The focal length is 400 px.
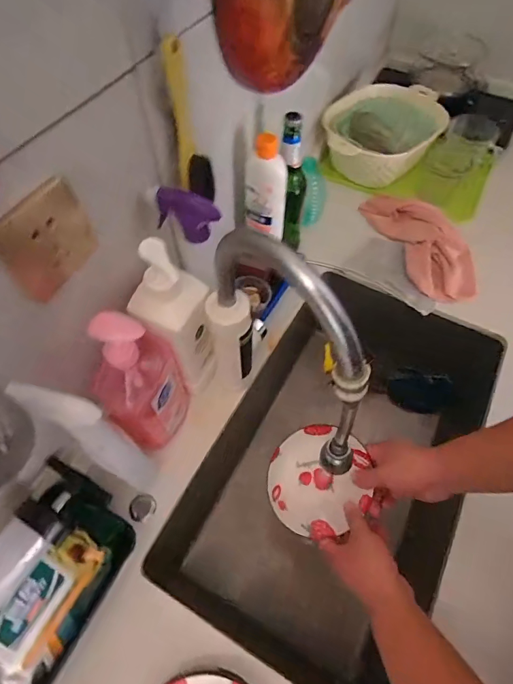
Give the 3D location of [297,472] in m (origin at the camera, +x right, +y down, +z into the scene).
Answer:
(0.060, 0.192, 0.581)

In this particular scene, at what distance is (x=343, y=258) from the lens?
77.0cm

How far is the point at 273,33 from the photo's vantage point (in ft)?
1.469

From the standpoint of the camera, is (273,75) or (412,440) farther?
(412,440)

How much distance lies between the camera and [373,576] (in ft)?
1.530

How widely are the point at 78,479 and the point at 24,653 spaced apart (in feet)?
0.594

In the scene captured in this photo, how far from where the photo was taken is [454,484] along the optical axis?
49.4cm

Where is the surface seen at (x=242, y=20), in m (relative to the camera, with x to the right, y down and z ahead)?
(-0.015, -0.347, 0.428)

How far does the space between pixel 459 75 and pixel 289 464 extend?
110.1 centimetres

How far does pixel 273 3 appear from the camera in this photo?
0.417 meters

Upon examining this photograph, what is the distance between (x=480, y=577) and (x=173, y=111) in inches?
34.19

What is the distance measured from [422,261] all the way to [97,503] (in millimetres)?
683

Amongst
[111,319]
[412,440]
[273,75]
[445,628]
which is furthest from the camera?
[412,440]

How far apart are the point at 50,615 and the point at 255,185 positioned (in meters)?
0.621

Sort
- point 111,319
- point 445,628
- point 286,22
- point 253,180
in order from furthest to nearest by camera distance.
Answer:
point 445,628 → point 253,180 → point 286,22 → point 111,319

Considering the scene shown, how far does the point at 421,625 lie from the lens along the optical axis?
40.7cm

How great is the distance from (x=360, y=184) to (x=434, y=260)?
25.8 cm

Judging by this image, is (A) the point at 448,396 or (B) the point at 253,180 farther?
(A) the point at 448,396

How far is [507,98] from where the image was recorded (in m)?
1.068

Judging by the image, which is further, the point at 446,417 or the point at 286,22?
the point at 446,417

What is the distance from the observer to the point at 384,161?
2.622ft

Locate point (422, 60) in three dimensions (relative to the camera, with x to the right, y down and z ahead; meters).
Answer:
(0.430, -0.726, 1.025)

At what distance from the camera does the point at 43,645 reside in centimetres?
44.0
